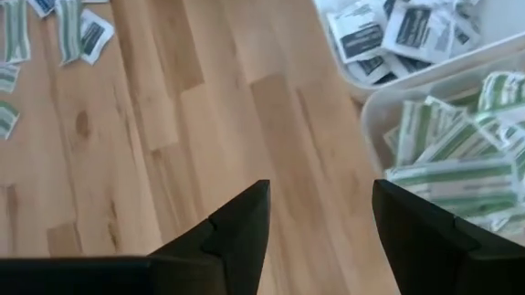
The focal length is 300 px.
(1) A hand reaching in from which edge of the photo is more likely to knock the green-striped packet at (68, 4), left or right?
Options: right | left
Solution: left
(2) Which direction, left or right, do you sweep the green-and-white strip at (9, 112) to get it closer to the gripper, as the camera sees it?
Options: right | left
Solution: right
(3) Suppose the gripper grabbed at its current spot and missed the green-and-white strip; from the camera's view, was the miss to the left or right of the green-and-white strip?
Options: right | left
Solution: right
(4) To move the green-striped packet at (68, 4) farther from the middle of the picture, which way would it have to go, left or right?
Options: right | left
Solution: left
